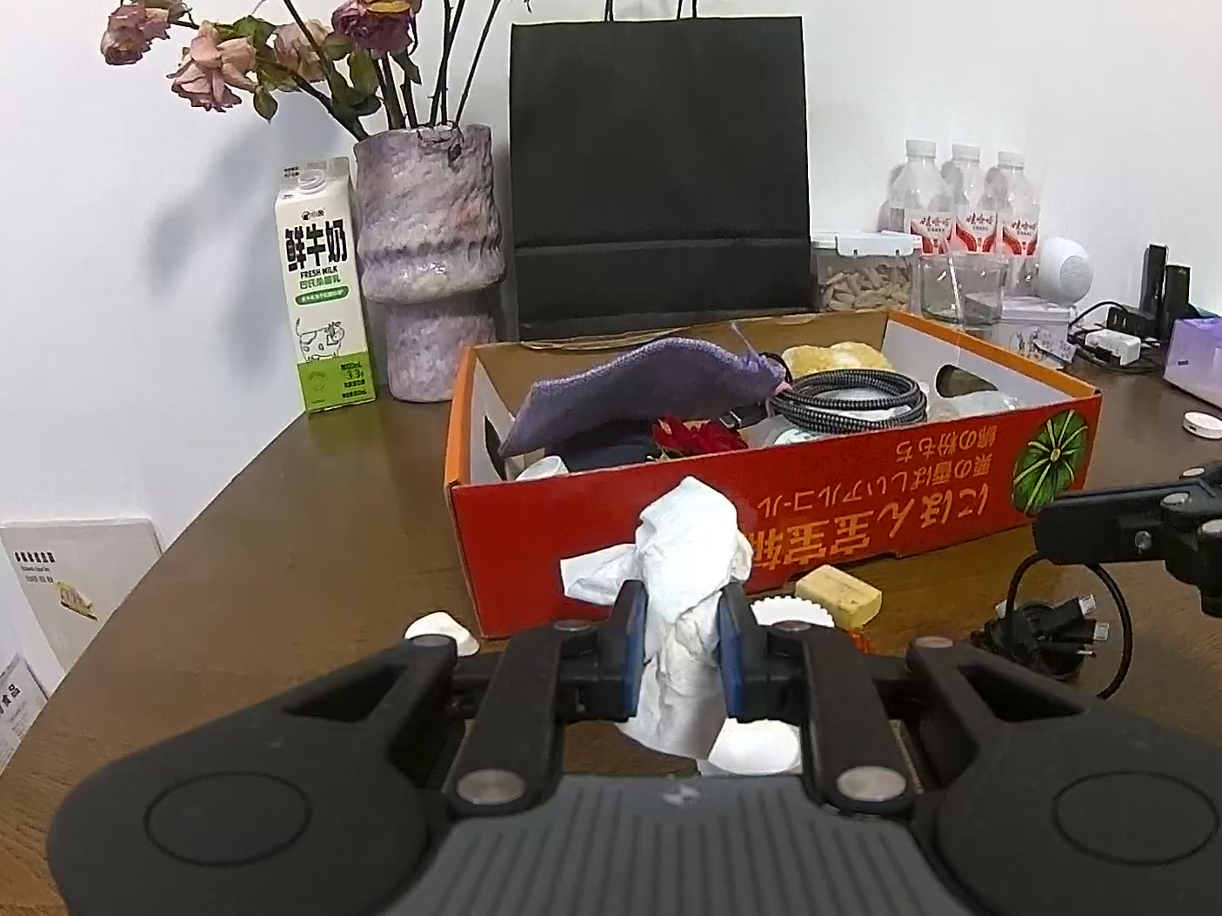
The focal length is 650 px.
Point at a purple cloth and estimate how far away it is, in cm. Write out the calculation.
Pixel: (686, 378)
Edges: (519, 409), (776, 361)
Apparent size = sqrt((776 - 519)^2 + (409 - 361)^2) = 261 px
Real size ≈ 13.4 cm
Depth = focal length * real size / apparent size = 650 * 13.4 / 261 = 33.4 cm
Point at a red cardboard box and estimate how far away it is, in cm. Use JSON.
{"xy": [841, 500], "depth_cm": 27.3}
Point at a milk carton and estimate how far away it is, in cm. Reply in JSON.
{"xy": [314, 197], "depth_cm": 49.3}
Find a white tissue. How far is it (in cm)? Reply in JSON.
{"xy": [691, 547], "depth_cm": 15.6}
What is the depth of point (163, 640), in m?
0.236
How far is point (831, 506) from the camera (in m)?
0.273
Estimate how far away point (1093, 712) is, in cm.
6.4
